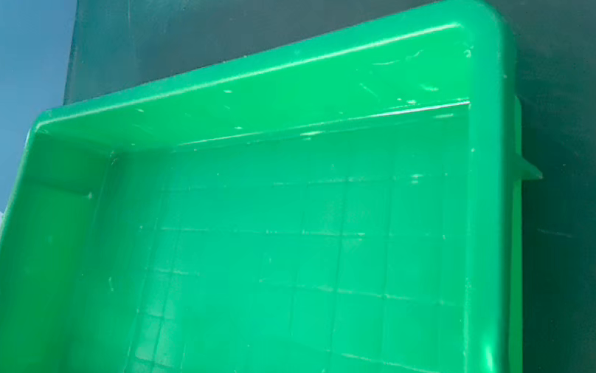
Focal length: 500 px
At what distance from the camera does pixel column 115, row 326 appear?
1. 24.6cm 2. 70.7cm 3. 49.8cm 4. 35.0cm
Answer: 4.
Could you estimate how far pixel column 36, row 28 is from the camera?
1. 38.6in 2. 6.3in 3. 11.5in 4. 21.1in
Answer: 4.
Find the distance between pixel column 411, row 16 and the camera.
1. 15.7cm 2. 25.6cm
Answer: 1.
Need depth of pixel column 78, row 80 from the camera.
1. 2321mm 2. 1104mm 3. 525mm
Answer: 3.
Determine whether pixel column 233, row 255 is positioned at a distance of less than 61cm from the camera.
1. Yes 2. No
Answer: 1.
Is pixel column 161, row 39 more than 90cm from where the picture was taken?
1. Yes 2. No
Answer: 2.
